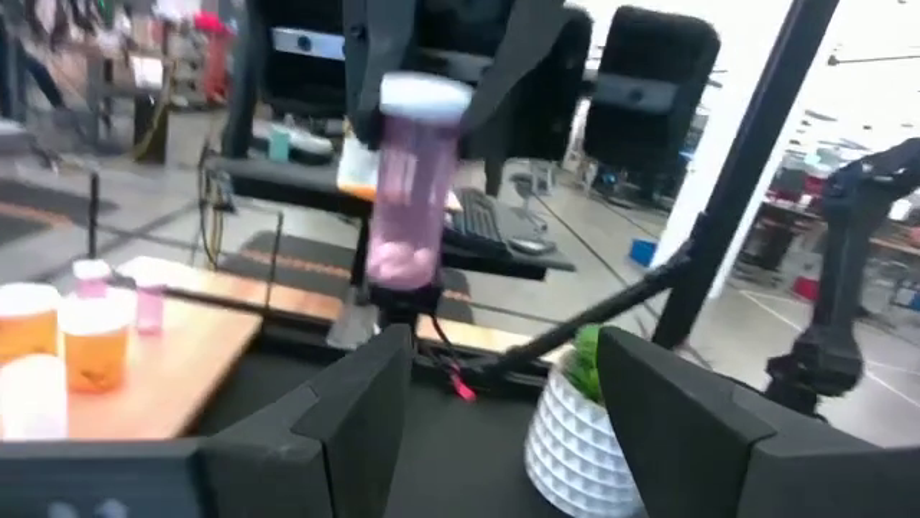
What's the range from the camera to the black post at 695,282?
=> It's roughly 598 millimetres from the lens.
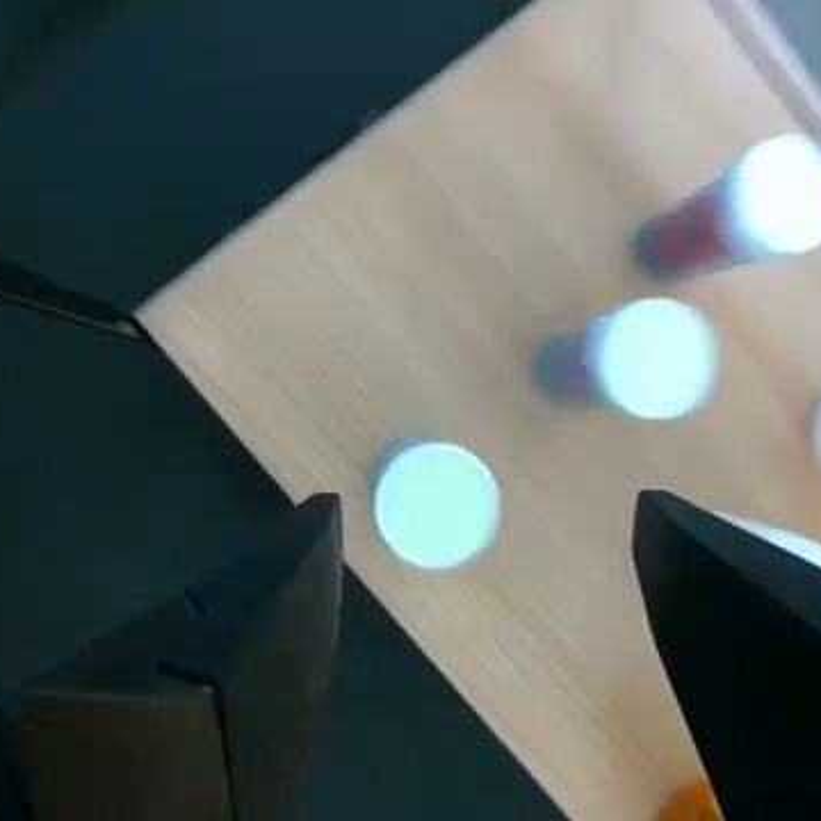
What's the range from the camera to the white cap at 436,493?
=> It's roughly 155 millimetres from the lens.
